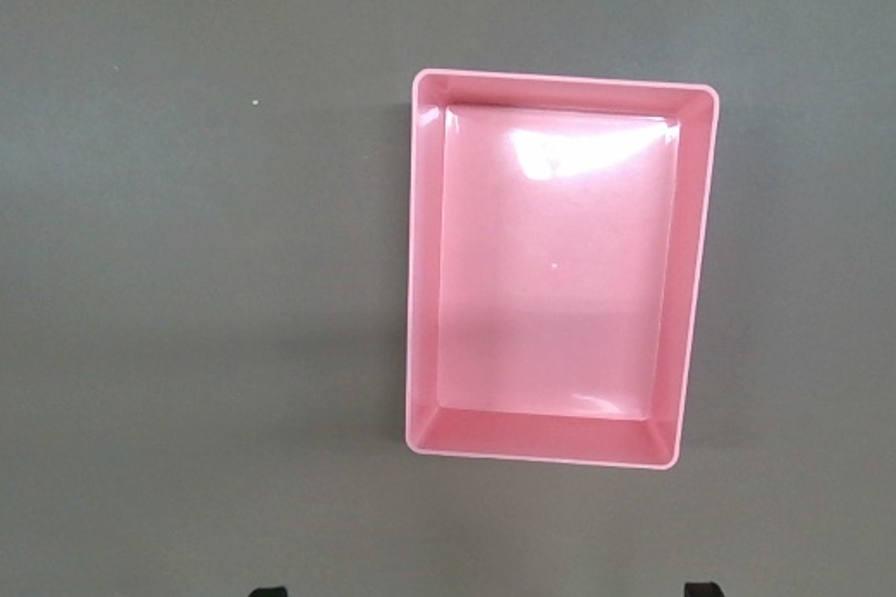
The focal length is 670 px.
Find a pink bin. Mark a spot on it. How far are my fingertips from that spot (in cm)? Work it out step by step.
Where the fingertips would meet: at (487, 596), depth: about 16.4 cm
Pink bin: at (559, 191), depth: about 63.1 cm
Ahead = object depth - fingertip depth = 63.1 - 16.4 = 46.7 cm
Right of the fingertips: about 3.7 cm
Down from the fingertips: about -21.3 cm
Distance = sqrt(ahead^2 + right^2 + down^2) = sqrt(46.7^2 + 3.7^2 + (-21.3)^2) = 51.5 cm
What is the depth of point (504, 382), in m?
0.678
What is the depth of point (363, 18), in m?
0.599
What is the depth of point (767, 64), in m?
0.597
